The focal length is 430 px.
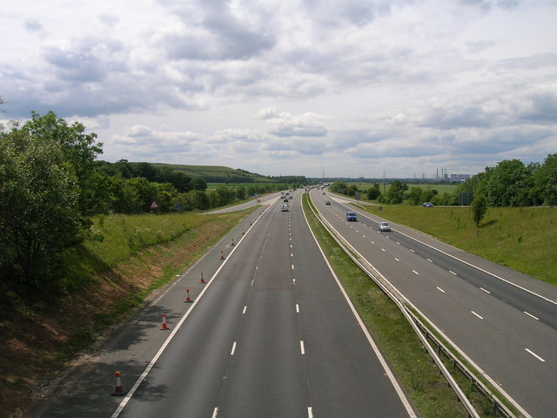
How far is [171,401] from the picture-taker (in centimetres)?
1250

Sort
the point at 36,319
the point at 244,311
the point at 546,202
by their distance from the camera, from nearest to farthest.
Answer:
the point at 36,319 → the point at 244,311 → the point at 546,202

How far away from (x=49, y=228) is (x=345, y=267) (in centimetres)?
2156

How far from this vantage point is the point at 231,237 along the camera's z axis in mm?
52094

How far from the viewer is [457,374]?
14.0 metres

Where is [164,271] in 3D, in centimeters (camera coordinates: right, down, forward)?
(-845, 463, 3183)

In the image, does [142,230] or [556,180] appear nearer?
[142,230]

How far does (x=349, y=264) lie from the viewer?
34.5m

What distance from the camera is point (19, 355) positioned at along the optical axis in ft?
49.0

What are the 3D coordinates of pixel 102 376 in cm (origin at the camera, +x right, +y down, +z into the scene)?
(-600, 570, 1455)

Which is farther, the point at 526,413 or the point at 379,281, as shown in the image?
the point at 379,281

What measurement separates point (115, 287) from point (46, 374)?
10634mm

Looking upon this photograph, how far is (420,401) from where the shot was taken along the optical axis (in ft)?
40.4

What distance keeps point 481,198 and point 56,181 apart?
43487mm

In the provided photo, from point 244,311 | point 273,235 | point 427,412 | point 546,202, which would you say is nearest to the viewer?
point 427,412

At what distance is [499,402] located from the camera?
10906 mm

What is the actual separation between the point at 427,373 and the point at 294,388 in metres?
4.55

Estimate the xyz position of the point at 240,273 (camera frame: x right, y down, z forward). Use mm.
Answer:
(-2816, 4757, 31797)

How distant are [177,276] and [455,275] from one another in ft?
66.5

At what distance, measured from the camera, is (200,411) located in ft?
38.9

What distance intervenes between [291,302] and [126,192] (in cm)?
6073

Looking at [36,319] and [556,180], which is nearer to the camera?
[36,319]

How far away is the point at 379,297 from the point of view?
79.0 ft
